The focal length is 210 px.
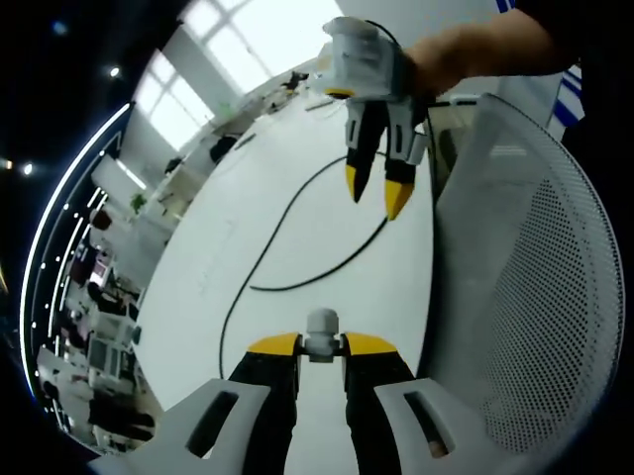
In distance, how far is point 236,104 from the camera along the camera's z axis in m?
2.11

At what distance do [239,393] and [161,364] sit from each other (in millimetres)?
741

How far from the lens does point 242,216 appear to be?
2.081 ft

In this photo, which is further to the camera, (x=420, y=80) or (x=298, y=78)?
(x=298, y=78)

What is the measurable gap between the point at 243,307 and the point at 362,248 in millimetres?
284

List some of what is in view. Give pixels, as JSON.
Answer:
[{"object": "cable gland", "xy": [319, 325]}]

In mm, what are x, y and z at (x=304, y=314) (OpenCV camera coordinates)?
(-28, 129, 352)

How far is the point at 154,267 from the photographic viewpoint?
102.2 centimetres

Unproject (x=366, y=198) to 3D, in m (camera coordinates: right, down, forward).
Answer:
(0.096, -0.089, 0.432)

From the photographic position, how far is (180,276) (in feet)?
2.13

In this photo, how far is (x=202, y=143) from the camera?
4.598ft

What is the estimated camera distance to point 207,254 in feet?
2.04

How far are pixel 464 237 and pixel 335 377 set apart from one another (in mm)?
276

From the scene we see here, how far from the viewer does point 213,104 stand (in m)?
2.12

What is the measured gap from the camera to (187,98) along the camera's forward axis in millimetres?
2073

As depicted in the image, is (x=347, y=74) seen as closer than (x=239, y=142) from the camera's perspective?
Yes

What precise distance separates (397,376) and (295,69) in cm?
248.1

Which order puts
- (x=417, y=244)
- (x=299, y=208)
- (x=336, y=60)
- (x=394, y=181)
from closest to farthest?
(x=336, y=60), (x=394, y=181), (x=417, y=244), (x=299, y=208)
